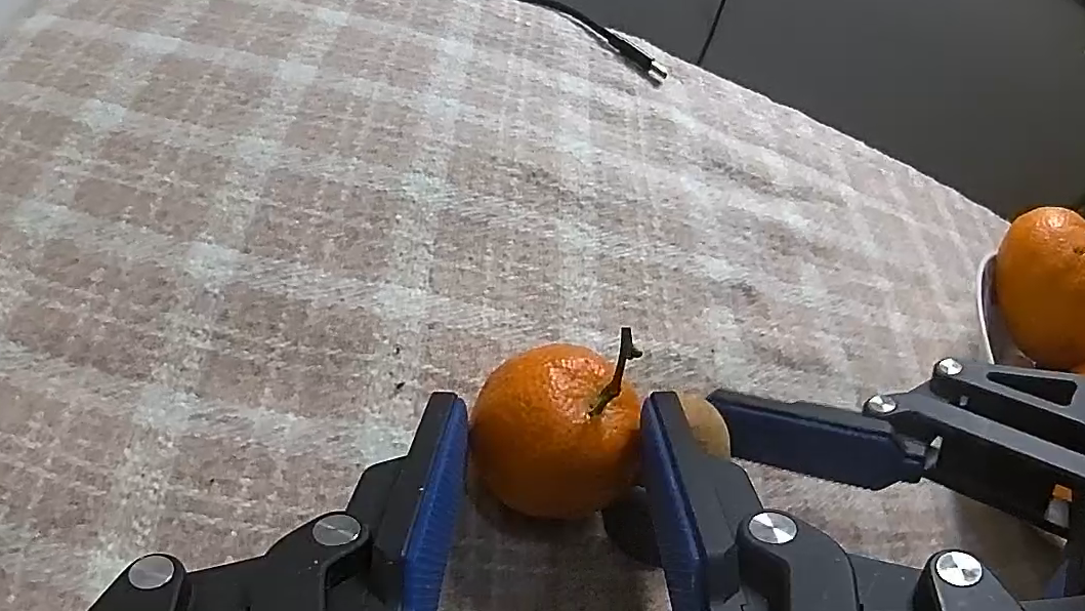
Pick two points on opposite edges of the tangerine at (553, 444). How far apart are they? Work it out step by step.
Physical span ≈ 3.7 cm
Opposite edges: (550, 520), (558, 343)
Apparent span = √((558 - 550)² + (520 - 343)²) = 177 px
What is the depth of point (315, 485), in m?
0.11
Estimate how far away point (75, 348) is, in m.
0.11
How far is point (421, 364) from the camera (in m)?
0.14
